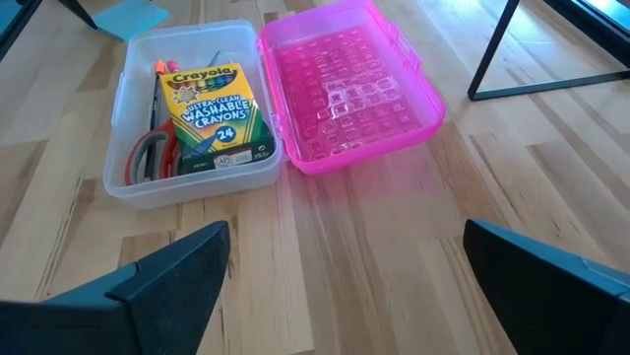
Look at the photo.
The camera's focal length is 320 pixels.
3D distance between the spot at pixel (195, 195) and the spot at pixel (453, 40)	0.362 meters
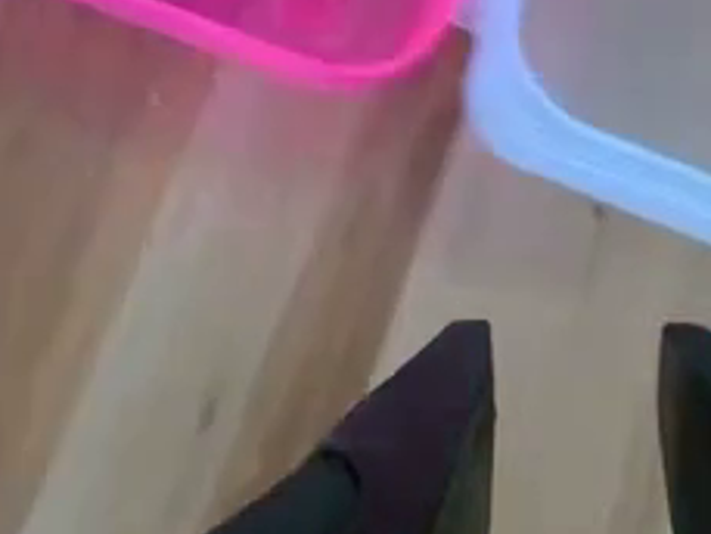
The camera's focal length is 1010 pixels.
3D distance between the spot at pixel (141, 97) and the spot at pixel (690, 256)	0.105 meters
